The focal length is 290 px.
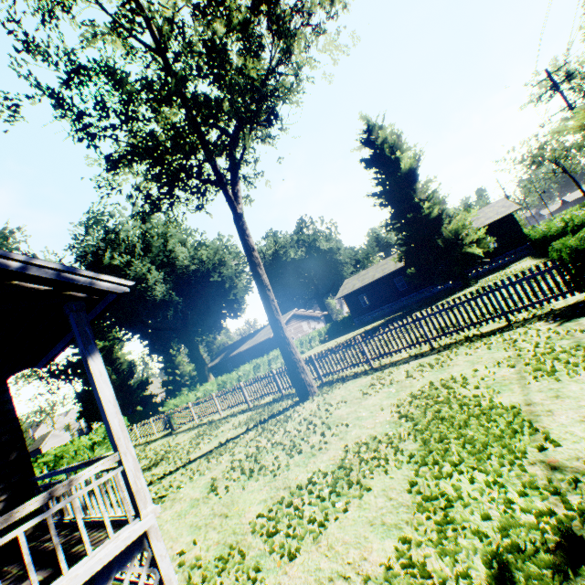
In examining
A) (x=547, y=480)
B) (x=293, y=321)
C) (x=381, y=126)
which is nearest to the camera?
(x=547, y=480)

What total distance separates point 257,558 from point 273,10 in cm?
1680

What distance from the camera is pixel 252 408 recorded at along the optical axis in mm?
15227

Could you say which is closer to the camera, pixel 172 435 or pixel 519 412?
pixel 519 412

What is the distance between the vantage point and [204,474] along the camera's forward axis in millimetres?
8375

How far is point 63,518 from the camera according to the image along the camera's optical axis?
6.01 m

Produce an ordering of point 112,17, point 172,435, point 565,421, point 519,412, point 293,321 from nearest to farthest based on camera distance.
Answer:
point 565,421, point 519,412, point 112,17, point 172,435, point 293,321

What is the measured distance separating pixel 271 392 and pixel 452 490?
1218cm

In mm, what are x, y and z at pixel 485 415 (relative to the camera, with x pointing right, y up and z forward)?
(3178, -2021, 4809)

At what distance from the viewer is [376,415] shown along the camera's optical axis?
7.00 m

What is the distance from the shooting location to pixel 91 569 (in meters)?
3.50

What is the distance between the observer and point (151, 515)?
13.8 ft

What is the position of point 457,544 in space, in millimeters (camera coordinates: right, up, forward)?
(1624, -2479, 2879)

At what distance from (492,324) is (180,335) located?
37773 mm

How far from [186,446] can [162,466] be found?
175 cm

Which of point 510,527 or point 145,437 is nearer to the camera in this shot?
point 510,527

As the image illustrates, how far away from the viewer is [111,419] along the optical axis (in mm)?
4402

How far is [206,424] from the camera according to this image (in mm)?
16672

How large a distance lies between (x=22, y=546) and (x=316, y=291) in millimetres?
54694

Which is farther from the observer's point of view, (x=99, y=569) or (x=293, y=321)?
(x=293, y=321)

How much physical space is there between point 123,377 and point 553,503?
196 ft

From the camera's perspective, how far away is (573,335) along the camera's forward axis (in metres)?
6.35

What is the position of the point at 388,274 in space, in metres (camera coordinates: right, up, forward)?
(11.83, 2.19, 35.88)
